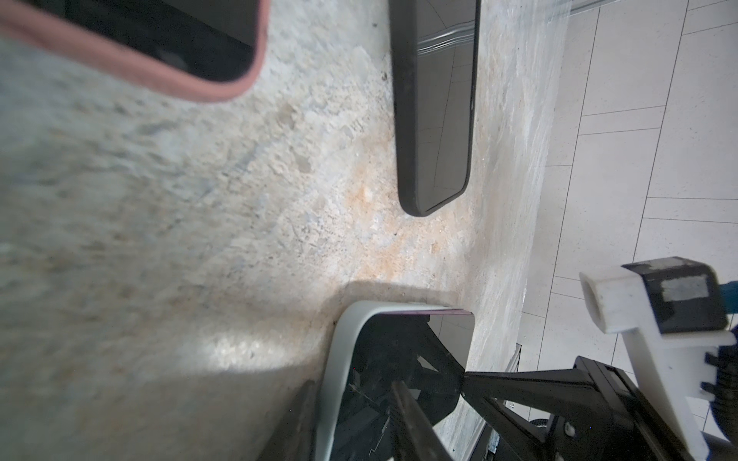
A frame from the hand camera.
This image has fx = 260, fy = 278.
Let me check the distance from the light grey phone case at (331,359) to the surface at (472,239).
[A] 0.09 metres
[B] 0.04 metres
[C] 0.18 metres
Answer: C
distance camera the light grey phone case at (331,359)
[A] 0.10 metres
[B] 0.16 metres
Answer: A
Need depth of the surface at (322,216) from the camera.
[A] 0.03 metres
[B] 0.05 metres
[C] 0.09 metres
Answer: C
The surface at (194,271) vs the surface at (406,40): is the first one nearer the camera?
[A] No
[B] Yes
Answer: B
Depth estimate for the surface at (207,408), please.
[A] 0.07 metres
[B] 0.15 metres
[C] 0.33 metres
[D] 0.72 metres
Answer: A
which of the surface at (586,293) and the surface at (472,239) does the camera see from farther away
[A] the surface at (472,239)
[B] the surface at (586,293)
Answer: A
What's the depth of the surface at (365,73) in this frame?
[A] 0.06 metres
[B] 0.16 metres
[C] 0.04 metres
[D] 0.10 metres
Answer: D
